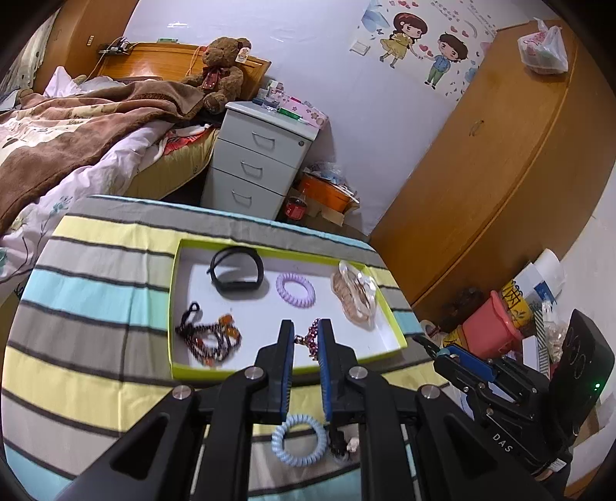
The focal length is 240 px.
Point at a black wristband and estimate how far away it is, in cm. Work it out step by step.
Location: (236, 249)
Edges: (234, 245), (236, 291)
Size in pixels = sqrt((236 - 234)**2 + (291 - 245)**2) = 46 px
Actual size ~ 5.2 cm
Depth = focal length * actual size / size in pixels = 240 * 5.2 / 46 = 27.1 cm
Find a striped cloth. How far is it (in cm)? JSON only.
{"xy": [107, 306], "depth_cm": 17.2}
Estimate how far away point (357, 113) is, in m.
1.134
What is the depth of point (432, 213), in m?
0.923
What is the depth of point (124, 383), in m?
0.138
